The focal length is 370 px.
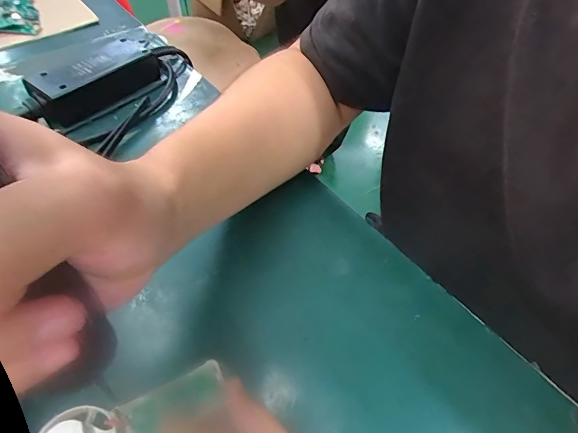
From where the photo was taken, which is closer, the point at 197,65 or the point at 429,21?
the point at 429,21

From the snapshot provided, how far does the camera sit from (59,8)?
649mm

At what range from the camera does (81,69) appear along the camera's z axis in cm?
35.8

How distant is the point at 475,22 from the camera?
0.726ft

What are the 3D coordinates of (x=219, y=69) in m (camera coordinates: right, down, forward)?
(-0.197, -0.415, 1.047)

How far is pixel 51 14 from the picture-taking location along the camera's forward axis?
2.179 ft

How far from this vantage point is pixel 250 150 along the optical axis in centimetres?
23.8

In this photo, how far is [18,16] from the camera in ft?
1.530

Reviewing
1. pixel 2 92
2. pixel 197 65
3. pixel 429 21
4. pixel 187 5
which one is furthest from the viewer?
pixel 187 5

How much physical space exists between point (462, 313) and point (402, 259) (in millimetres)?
51

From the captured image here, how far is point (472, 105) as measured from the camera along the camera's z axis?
9.87 inches

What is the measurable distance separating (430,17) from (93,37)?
16.88 inches

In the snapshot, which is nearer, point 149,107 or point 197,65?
point 149,107

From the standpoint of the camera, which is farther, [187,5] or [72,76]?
[187,5]

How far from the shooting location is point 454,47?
0.765 ft

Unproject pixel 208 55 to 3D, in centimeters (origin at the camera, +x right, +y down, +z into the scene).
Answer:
(-21.8, -43.9, 101.3)

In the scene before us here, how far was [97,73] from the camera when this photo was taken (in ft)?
1.181

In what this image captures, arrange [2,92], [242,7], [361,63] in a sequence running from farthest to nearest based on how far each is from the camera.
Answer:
[242,7] > [2,92] > [361,63]

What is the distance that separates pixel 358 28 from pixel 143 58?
23.7 cm

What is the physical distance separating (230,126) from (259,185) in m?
0.047

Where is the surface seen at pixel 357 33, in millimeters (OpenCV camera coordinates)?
(48, -129, 263)

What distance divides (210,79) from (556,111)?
38.59 inches

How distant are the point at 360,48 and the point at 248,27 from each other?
5.729 ft
